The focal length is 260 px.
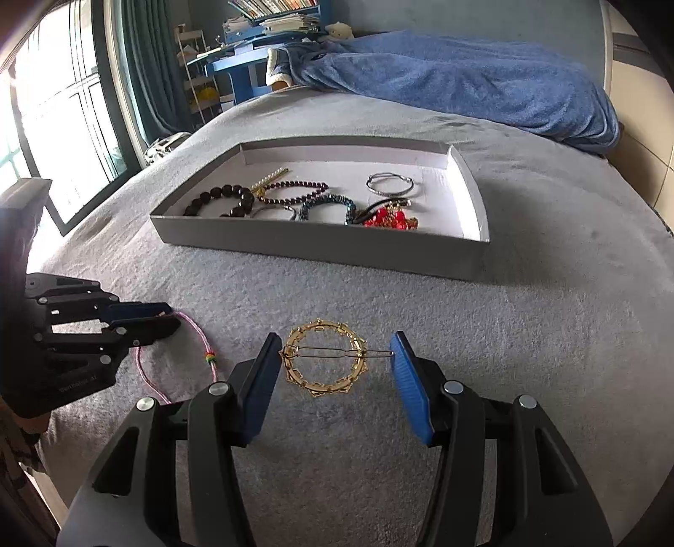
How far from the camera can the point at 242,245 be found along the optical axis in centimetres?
19.6

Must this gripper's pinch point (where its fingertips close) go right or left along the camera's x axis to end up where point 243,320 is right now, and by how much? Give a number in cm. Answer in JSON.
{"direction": "left", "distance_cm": 5.9}

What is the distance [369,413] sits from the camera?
115 mm

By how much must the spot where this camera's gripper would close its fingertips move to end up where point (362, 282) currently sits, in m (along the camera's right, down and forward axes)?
(0.018, -0.032, 0.045)

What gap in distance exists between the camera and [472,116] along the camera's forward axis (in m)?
0.643

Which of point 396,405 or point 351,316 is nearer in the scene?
point 396,405

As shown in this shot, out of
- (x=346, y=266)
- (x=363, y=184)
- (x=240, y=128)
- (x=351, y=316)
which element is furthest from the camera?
(x=240, y=128)

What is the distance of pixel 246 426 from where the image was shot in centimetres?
6.4

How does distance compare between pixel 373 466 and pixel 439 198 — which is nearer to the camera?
pixel 373 466

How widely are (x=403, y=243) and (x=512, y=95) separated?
888 millimetres

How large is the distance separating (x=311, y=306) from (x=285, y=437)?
82mm

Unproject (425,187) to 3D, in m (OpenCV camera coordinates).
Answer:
(0.098, -0.094, 0.252)

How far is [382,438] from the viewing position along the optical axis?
0.105 m

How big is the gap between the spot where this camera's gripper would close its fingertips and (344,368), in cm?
1.4

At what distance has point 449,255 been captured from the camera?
0.154 meters

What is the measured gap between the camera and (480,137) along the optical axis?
1.360 feet

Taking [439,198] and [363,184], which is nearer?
[439,198]

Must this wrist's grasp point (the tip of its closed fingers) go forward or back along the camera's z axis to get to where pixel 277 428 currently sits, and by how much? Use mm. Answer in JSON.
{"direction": "back", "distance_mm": 18}

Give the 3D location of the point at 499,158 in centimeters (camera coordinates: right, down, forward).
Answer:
(28.3, -20.0, 34.2)

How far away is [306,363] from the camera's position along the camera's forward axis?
13.6 centimetres

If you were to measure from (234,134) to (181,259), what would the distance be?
1.356 feet

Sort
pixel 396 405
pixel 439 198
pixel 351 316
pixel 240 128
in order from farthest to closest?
pixel 240 128 → pixel 439 198 → pixel 351 316 → pixel 396 405

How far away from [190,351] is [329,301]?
0.098 m

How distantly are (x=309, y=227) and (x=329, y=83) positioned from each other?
0.925 m

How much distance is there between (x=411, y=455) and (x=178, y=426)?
0.329 ft

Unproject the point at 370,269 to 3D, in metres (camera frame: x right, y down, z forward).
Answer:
(0.026, -0.005, 0.181)

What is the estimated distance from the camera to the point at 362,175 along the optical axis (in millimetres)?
279
